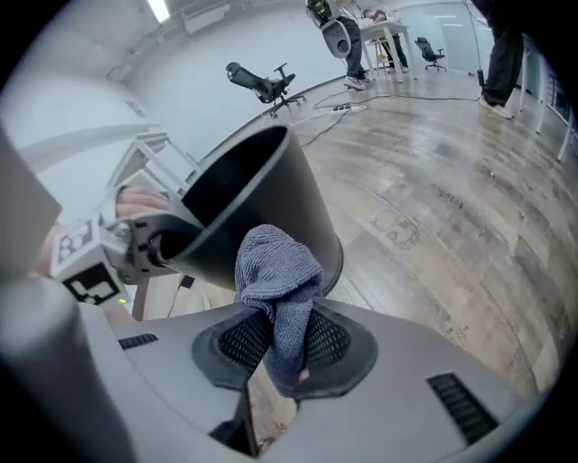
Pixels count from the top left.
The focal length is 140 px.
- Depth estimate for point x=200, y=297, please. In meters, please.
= 0.380
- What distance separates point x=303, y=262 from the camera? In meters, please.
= 0.078
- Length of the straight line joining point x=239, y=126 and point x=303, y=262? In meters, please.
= 3.878
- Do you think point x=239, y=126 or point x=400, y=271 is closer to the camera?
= point x=400, y=271
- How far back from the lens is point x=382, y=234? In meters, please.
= 0.262
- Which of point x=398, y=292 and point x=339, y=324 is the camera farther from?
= point x=398, y=292
